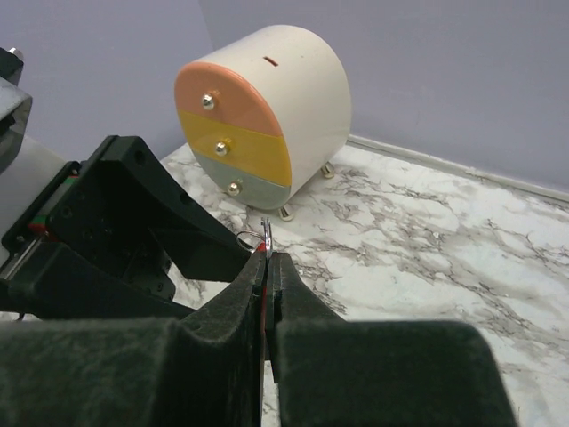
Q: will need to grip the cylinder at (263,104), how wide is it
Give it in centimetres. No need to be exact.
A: 27
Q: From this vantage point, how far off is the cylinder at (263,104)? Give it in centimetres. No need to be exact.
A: 43
